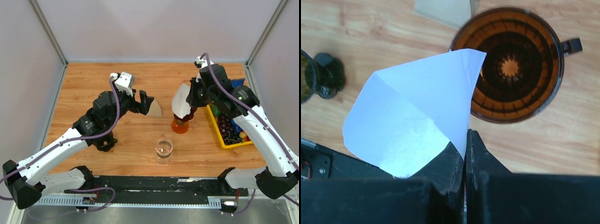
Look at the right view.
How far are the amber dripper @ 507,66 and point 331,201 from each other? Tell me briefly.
Roughly 27.7cm.
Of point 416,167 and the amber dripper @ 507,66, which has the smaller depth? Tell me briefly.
point 416,167
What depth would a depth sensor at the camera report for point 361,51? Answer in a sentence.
It's about 49.4cm away.
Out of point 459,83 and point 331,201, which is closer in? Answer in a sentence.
Point 331,201 is closer to the camera.
